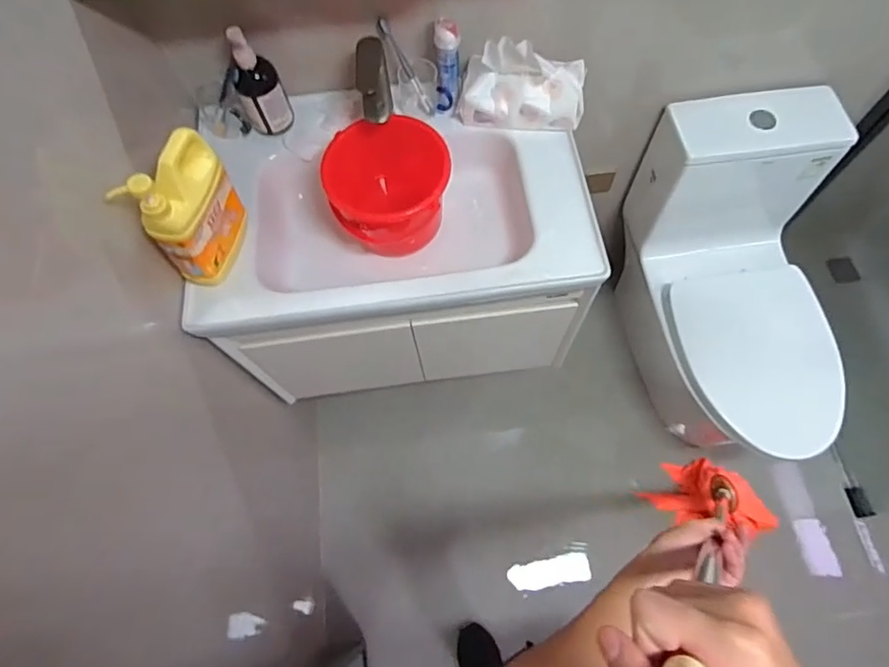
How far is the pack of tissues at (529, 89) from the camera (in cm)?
93.4
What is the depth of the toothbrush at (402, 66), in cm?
95.8
